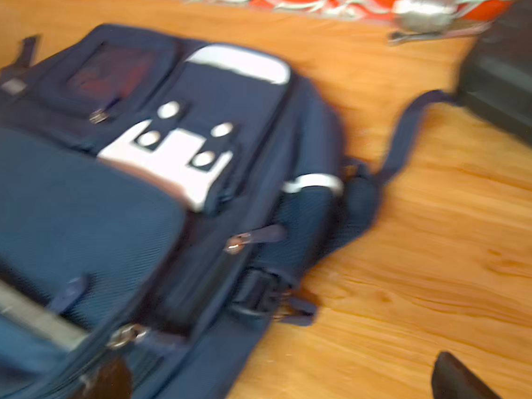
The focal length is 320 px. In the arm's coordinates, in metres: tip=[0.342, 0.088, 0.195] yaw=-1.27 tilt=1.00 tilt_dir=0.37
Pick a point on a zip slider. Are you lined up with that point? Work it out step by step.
Zip slider: pixel (268, 234)
Going straight down, the gripper lands at: (304, 379)
Error right in the picture: about -0.022 m
Error up in the picture: about 0.093 m
Picture right, in the arm's axes = (cos(yaw), sin(yaw)) = (cos(-1.27), sin(-1.27)) = (0.296, -0.955)
Picture up, in the arm's axes = (-sin(yaw), cos(yaw)) = (0.955, 0.296)
Move = error right * picture right + error up * picture up = -0.022 * (0.296, -0.955) + 0.093 * (0.955, 0.296) = (0.082, 0.049) m
Goal = tip + move = (0.342, 0.088) + (0.082, 0.049) = (0.424, 0.137) m
Length of the move = sqrt(0.082^2 + 0.049^2) = 0.096 m
Lined up (within 0.02 m)? 0.096 >= 0.02, so no
